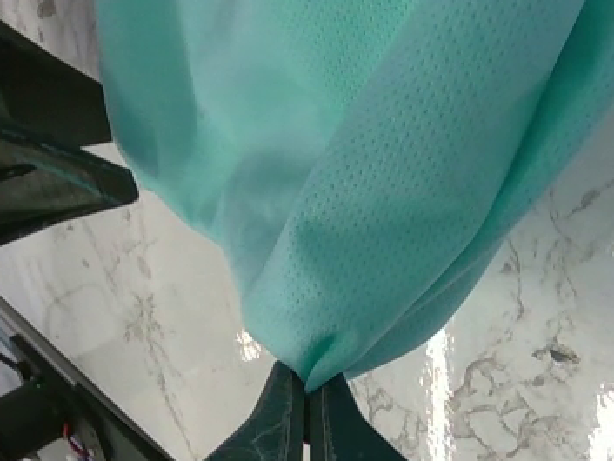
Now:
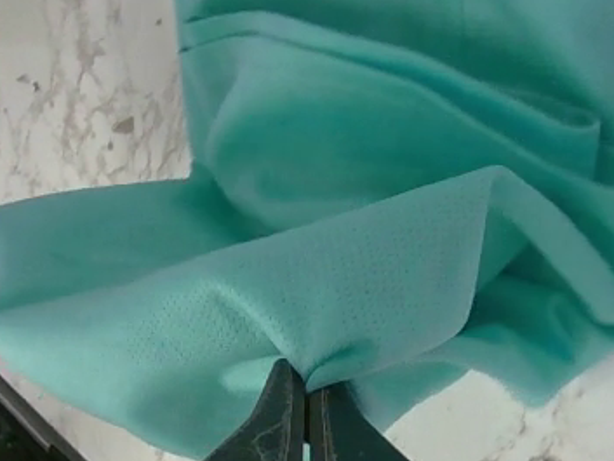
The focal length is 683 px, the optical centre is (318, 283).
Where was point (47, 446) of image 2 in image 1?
[73, 384]
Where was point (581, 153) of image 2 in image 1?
moved
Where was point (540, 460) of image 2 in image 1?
[547, 352]
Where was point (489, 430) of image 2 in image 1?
[480, 319]
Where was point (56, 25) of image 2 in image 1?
out of view
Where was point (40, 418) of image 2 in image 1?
[63, 356]
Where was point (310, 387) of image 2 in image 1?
on the gripper
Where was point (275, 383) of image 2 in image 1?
on the gripper
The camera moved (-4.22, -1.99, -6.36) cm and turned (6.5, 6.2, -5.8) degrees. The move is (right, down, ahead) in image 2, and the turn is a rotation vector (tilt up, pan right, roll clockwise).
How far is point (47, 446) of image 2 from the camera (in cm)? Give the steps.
Same point in image 1: (73, 384)
Lens distortion: small
With the camera's turn undone = (73, 384) rotated by (-6.5, -6.2, 5.8) degrees = (-35, 440)
Disparity in x = -35 - 47 = -82 px
Pixels from centre = -35 - 318 = -353 px
Depth = (focal length * move right - pixels from centre * move ahead) / disparity = (683 * (-4.22) - (-353) * (-6.36)) / (-82) = (-2882.26 - 2245.08) / (-82) = -5127.34 / (-82) = 62.5 cm
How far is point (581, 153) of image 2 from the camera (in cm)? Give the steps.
Same point in image 1: it moved, so can't triangulate
Depth ~ 19.2 cm
